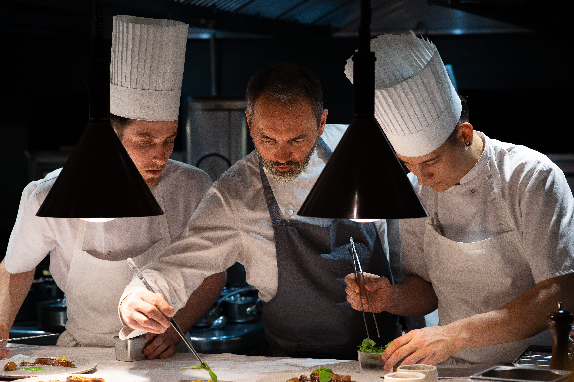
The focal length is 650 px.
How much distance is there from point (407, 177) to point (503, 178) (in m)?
0.60

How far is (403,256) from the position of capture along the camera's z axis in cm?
226

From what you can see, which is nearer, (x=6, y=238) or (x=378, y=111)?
(x=378, y=111)

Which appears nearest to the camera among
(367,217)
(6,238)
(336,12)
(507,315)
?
(367,217)

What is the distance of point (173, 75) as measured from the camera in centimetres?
231

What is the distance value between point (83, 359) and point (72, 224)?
60 centimetres

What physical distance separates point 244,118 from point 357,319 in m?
2.88

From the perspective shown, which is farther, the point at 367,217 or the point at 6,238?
the point at 6,238

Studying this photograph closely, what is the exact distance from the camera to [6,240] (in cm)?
547

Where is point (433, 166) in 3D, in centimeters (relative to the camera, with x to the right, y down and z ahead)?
(45, -8, 198)

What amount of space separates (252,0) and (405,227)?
196cm

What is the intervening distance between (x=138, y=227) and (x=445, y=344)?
125 cm

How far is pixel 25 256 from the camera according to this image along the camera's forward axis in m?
2.41

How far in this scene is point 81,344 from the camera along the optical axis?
2.40 meters

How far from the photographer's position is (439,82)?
195 centimetres

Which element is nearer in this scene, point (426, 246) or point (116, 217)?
point (116, 217)

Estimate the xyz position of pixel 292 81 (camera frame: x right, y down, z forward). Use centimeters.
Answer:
(2, -36, 213)

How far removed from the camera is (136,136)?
7.56ft

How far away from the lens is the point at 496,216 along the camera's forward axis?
6.64ft

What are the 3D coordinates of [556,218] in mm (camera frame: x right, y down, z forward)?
(787, 79, 1867)

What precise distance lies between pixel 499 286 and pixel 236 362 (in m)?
0.85

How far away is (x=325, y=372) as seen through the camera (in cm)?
169

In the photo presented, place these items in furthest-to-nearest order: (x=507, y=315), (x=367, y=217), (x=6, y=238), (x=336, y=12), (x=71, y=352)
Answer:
(x=6, y=238) → (x=336, y=12) → (x=71, y=352) → (x=507, y=315) → (x=367, y=217)
